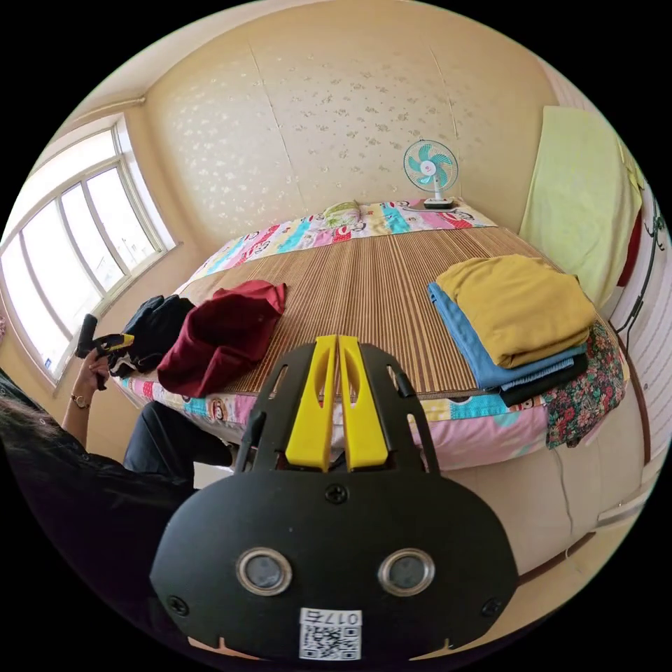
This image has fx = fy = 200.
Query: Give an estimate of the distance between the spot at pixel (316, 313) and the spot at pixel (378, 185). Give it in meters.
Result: approximately 1.562 meters
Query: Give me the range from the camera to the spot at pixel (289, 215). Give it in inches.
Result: approximately 67.0 inches
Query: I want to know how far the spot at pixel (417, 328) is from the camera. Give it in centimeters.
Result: approximately 47.8 centimeters
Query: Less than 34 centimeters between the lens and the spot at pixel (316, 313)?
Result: no
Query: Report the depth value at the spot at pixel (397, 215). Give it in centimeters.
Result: approximately 119.1 centimeters
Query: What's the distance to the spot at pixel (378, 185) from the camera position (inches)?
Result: approximately 54.8 inches
